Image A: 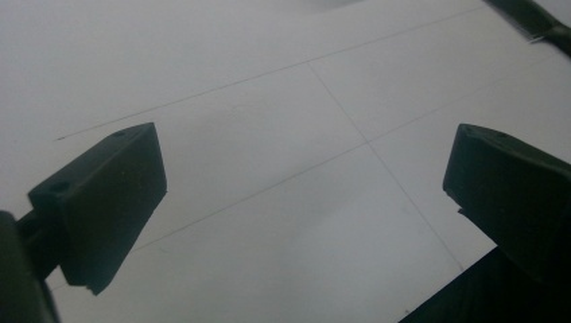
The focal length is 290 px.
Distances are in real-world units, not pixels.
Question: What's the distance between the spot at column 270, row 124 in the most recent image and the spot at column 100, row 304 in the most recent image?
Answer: ~15.2 cm

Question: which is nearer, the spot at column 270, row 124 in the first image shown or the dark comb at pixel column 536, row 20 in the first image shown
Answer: The spot at column 270, row 124 in the first image shown is closest.

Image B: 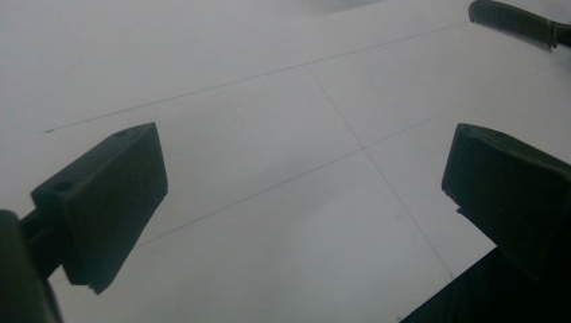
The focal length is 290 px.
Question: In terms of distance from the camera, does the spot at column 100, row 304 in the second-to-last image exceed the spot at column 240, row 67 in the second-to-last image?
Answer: No.

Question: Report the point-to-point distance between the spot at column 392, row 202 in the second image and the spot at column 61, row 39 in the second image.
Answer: Close to 27.4 cm.

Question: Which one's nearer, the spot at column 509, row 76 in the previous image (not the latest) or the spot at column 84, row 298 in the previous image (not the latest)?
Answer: Should be the spot at column 84, row 298 in the previous image (not the latest).

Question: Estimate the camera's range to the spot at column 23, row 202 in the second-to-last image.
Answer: Its depth is about 17.0 cm.

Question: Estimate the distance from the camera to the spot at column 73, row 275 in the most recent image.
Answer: Approximately 6.0 cm.

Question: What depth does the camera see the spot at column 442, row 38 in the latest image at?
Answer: 32.0 cm.

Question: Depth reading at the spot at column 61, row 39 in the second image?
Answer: Roughly 21.8 cm from the viewpoint.

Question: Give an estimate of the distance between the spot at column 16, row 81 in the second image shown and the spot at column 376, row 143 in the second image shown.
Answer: It's about 25.9 cm.

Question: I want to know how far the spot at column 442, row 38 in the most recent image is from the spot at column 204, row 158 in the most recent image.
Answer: That's roughly 29.1 cm.

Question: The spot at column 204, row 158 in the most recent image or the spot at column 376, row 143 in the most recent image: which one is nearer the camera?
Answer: Closer: the spot at column 204, row 158 in the most recent image

